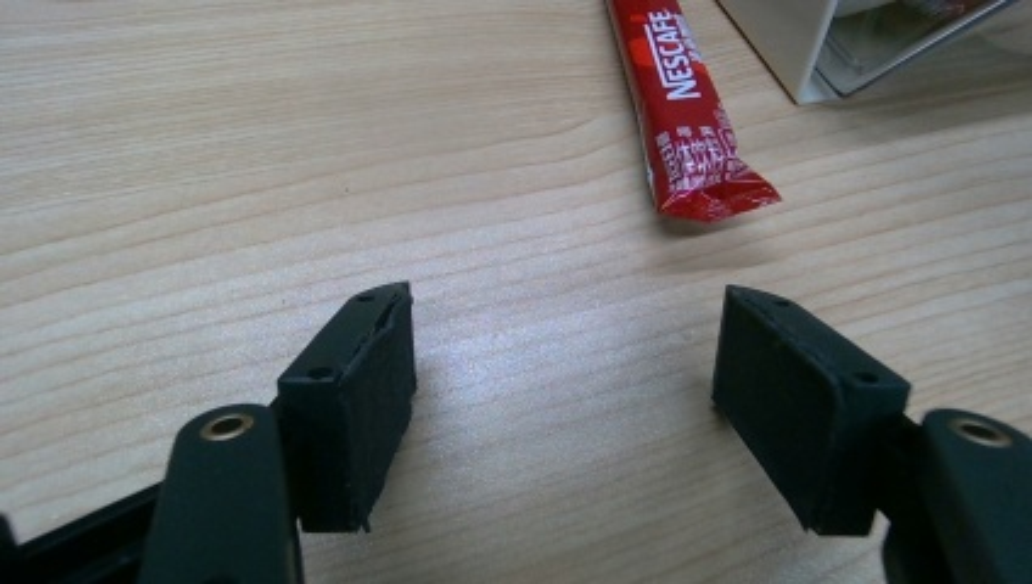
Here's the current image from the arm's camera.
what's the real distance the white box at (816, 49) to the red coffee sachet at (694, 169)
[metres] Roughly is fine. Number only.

0.06

